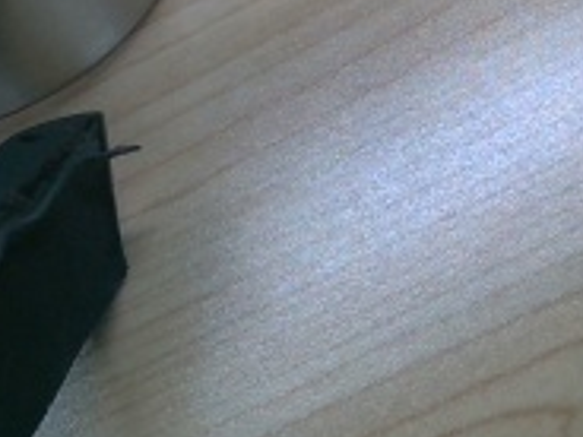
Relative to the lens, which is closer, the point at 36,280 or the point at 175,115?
the point at 36,280

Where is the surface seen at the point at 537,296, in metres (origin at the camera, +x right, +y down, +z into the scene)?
(0.036, 0.011, 0.100)

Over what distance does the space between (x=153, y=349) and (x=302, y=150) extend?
3.7cm

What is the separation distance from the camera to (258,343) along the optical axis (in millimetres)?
101

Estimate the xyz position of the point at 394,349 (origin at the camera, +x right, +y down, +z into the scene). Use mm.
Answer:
(15, 19, 99)

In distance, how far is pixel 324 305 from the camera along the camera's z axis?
0.102 metres

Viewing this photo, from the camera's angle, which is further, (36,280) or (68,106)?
(68,106)

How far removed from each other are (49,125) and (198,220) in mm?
28

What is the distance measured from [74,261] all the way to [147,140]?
3.6 cm

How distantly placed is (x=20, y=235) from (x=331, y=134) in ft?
0.179

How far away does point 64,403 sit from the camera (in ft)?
0.327

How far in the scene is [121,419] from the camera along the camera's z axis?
9.8cm

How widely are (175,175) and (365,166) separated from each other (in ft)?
0.099

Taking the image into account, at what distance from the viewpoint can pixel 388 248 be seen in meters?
0.104

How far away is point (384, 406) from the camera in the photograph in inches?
3.79

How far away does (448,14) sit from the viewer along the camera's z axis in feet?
0.386

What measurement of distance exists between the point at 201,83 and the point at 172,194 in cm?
2.0

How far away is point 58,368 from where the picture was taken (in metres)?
0.080

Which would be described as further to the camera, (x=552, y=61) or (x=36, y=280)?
(x=552, y=61)

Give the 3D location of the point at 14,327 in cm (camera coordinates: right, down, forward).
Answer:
(-2.7, 1.0, 7.1)

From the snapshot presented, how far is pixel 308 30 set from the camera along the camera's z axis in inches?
4.66
